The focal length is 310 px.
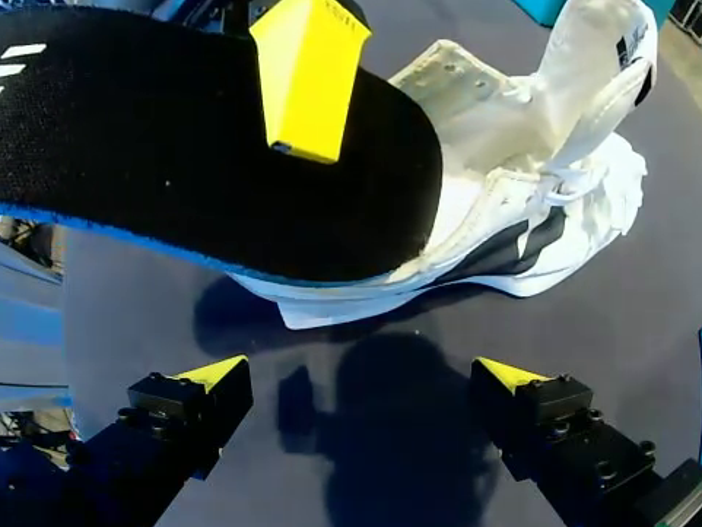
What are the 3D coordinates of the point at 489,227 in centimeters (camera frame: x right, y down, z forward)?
(4.9, -1.3, 10.1)

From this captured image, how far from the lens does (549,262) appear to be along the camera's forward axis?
0.481 ft

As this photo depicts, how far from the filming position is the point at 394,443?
0.564ft

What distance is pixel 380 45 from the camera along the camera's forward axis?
255mm

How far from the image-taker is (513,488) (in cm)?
15.1

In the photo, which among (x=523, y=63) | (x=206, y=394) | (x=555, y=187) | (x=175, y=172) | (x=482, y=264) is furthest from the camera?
(x=523, y=63)

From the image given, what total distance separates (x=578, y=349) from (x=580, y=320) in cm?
2.1

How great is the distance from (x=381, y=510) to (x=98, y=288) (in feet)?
1.020

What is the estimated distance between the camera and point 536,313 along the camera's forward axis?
0.591ft

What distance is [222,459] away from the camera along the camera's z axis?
7.05 inches

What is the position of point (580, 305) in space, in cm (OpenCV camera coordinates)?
(16.5, 3.3, 17.6)

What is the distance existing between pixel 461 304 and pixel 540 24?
384 millimetres

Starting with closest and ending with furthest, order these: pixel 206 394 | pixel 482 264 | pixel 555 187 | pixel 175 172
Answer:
1. pixel 175 172
2. pixel 206 394
3. pixel 555 187
4. pixel 482 264

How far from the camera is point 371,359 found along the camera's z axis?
0.615 ft

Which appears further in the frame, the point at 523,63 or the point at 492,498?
the point at 523,63

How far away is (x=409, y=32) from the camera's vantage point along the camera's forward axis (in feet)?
0.846

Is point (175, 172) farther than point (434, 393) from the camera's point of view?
No

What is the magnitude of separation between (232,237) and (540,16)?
0.446 metres

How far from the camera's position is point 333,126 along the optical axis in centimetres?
6.2

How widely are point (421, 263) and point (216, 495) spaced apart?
23.3 centimetres

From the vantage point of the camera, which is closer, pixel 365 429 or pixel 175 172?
pixel 175 172

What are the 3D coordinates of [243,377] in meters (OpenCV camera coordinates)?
(-0.039, 0.041, 0.101)

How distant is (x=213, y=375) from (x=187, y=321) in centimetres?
14.6
